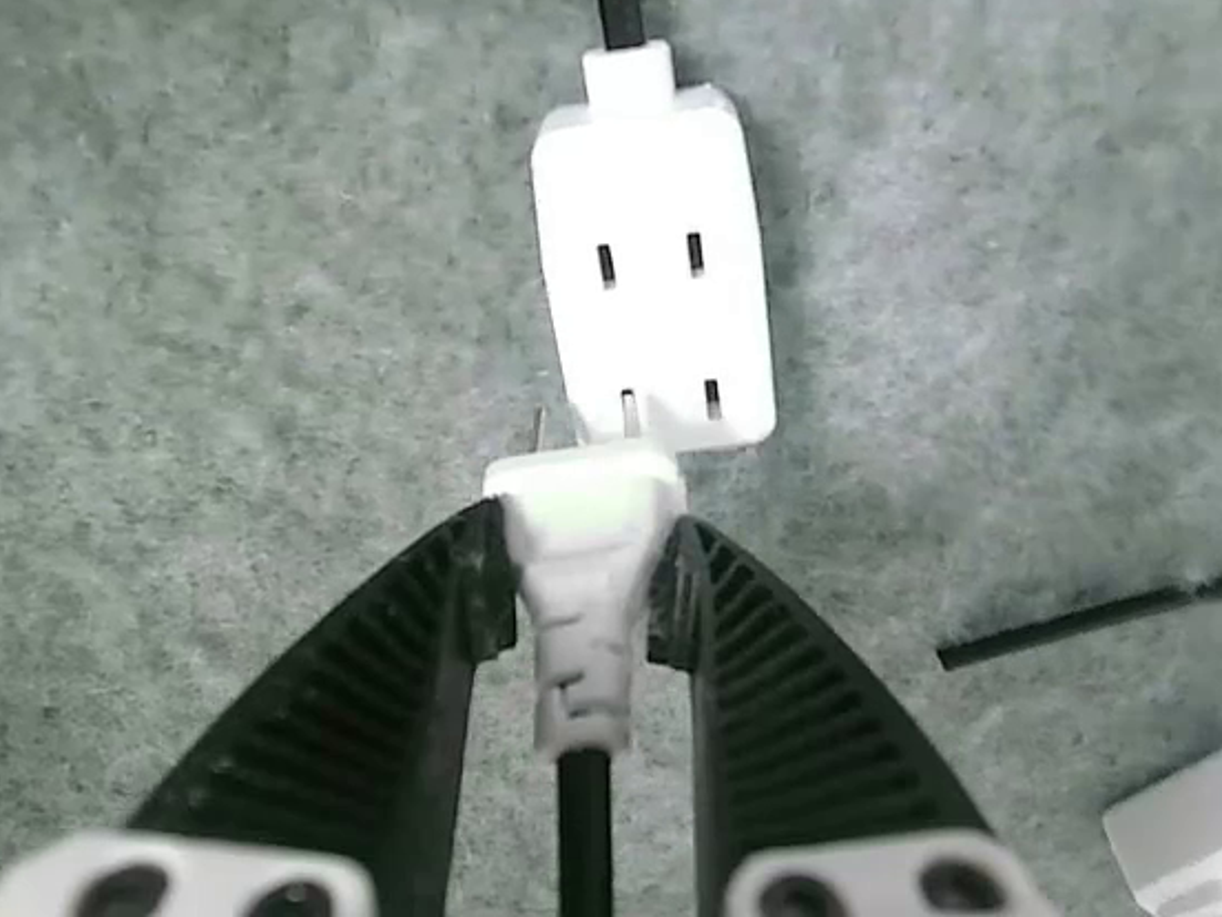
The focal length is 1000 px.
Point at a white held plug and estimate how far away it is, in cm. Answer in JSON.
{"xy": [576, 499], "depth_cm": 11.7}
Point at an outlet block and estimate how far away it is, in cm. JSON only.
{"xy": [654, 275], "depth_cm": 13.3}
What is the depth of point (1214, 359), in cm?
15.8
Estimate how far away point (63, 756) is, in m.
0.199
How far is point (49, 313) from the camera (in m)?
0.159
